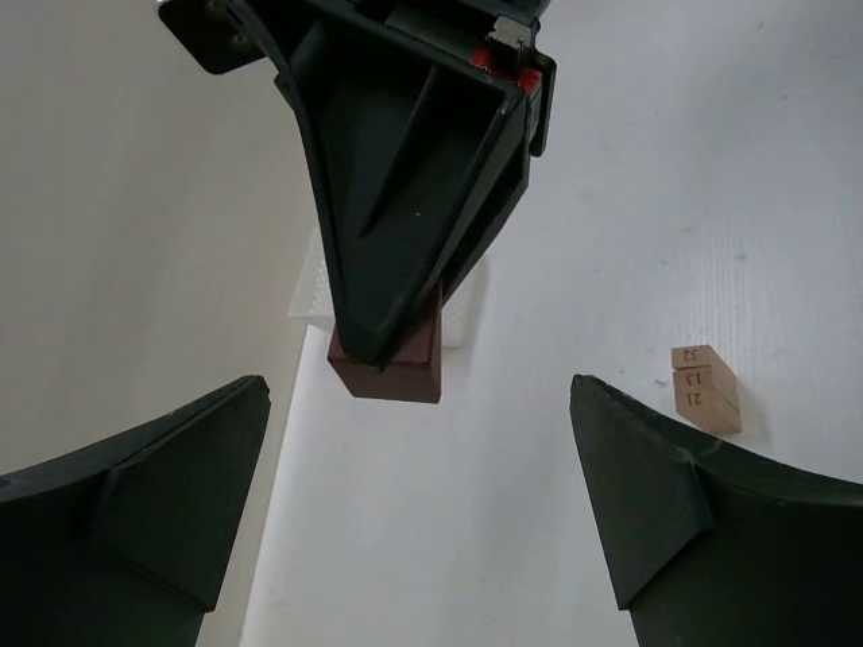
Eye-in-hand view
If I stand where the camera is, which way do I move my hand to go from the light tan block near (703, 407) to the dark reddish-brown block near (411, 376), right or left? Answer: left
Assuming x increases rightward, does the light tan block near (703, 407) have a smaller x-coordinate than the image's centre pixel? Answer: no
